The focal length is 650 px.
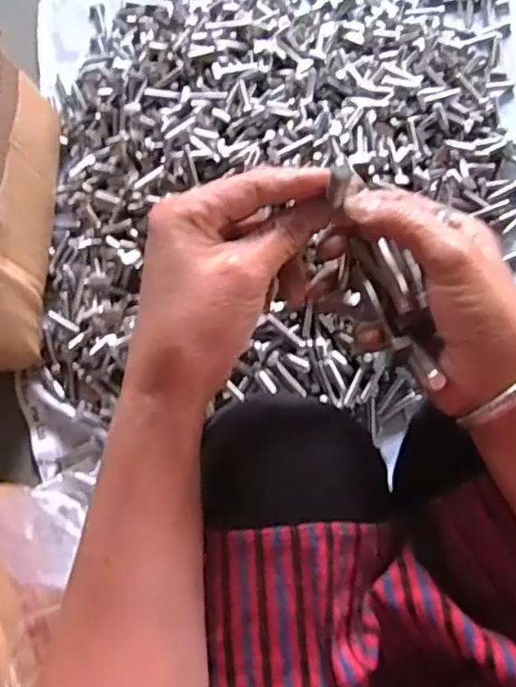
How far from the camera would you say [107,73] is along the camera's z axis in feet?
2.709

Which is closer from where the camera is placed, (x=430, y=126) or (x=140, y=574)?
(x=140, y=574)

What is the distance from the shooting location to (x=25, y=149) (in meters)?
0.724

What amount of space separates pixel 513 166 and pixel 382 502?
55.8 cm

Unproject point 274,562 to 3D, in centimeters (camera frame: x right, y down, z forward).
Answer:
(0.9, 8.9, 30.4)

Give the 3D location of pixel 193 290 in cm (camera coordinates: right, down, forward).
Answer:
(-2.6, -2.4, 27.5)

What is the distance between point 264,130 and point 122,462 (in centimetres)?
53.2

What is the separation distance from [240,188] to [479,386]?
0.135 m

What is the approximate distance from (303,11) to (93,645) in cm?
80.4

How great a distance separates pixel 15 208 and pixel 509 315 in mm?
583

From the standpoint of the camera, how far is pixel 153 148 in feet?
2.430

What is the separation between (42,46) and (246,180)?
746 mm

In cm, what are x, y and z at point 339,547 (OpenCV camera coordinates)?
(3.7, 8.5, 30.8)

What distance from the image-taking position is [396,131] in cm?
71.9

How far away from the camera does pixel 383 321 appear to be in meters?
0.313

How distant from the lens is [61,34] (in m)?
0.879

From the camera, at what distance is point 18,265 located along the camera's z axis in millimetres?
714

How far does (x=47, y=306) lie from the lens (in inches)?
30.46

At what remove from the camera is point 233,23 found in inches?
30.20
